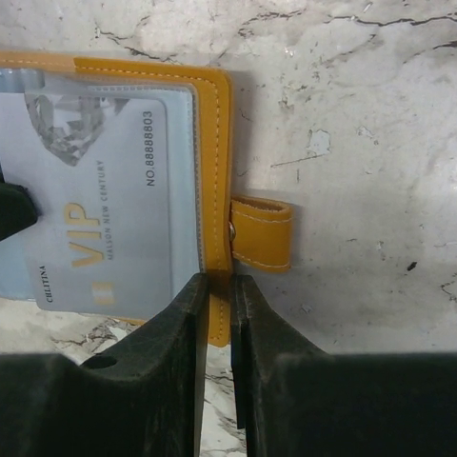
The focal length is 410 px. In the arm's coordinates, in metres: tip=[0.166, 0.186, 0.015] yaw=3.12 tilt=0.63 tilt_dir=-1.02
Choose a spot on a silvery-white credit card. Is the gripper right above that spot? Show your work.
Silvery-white credit card: at (81, 143)
Spot straight below the gripper: (226, 276)
Error right in the image ≈ -0.042 m
Error up in the image ≈ 0.049 m
Image right, in the arm's axes = (cos(yaw), sin(yaw)) = (cos(3.12), sin(3.12)) = (-1.000, 0.022)
Image up, in the arm's axes = (-sin(yaw), cos(yaw)) = (-0.022, -1.000)
Move = error right * image right + error up * image up = -0.042 * (-1.000, 0.022) + 0.049 * (-0.022, -1.000) = (0.041, -0.050) m
New position = tip + move = (0.166, 0.186) + (0.041, -0.050) = (0.207, 0.136) m
Distance to move = sqrt(0.041^2 + (-0.050)^2) = 0.065 m
Lined up (within 0.02 m)? 0.065 >= 0.02, so no
